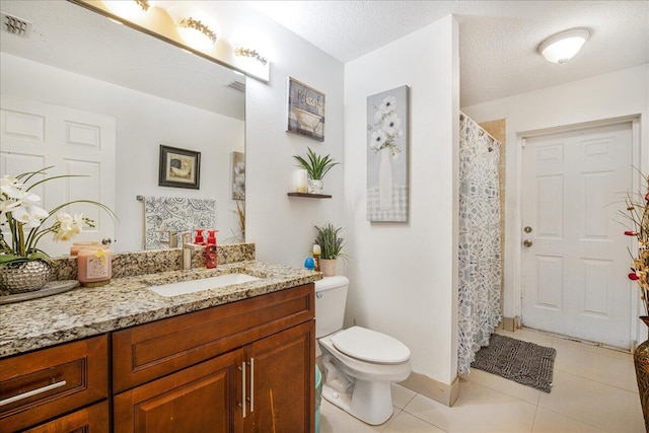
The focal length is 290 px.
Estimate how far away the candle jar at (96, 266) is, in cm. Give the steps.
Edges: (93, 246), (93, 286)
Physical size ≈ 14.5 cm
Size in the image = 286 - 246 = 40 px
Depth = focal length * physical size / size in the image = 290 * 14.5 / 40 = 105.1 cm
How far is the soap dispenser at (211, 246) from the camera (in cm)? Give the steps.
Edges: (211, 229), (211, 268)
Physical size ≈ 19.2 cm
Size in the image = 268 - 229 = 39 px
Depth = focal length * physical size / size in the image = 290 * 19.2 / 39 = 142.8 cm
